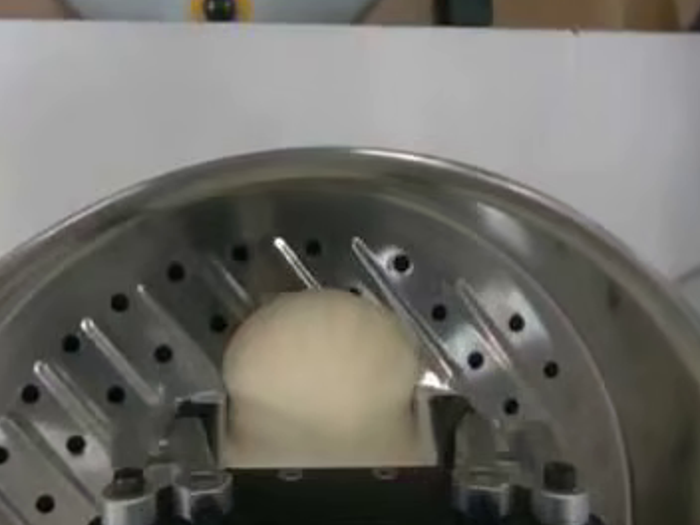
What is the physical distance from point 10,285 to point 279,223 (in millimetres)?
104

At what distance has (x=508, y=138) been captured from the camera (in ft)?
1.401

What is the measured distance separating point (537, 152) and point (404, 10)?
78.1 cm

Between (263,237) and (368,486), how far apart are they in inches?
4.35

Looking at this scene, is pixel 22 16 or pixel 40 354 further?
pixel 22 16

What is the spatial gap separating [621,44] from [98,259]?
0.371m

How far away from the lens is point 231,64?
38.3 centimetres

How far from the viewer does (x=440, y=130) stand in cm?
41.6

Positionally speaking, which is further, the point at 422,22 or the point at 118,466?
the point at 422,22

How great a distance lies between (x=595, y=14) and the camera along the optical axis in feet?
4.007

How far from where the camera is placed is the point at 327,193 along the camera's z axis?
0.247m

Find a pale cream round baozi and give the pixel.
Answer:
(319, 366)

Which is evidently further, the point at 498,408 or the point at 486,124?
the point at 486,124

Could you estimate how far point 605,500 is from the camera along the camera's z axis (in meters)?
0.282

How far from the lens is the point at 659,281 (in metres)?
0.202

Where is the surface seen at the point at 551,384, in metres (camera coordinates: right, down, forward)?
(0.082, 0.050, 0.276)

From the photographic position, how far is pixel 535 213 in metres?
0.194

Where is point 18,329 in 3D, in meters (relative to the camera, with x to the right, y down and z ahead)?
(-0.117, 0.023, 0.221)
